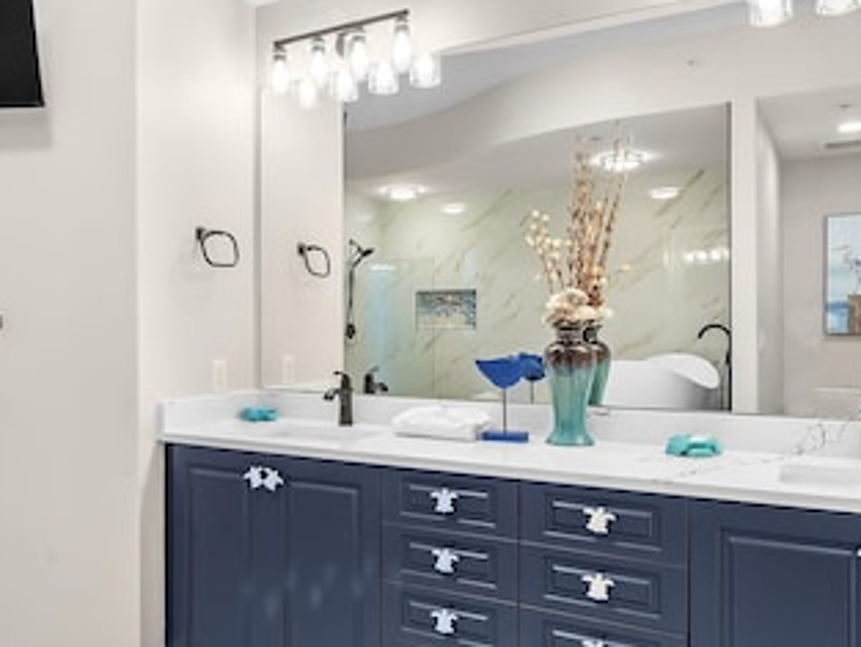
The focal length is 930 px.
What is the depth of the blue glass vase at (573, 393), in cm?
271.7
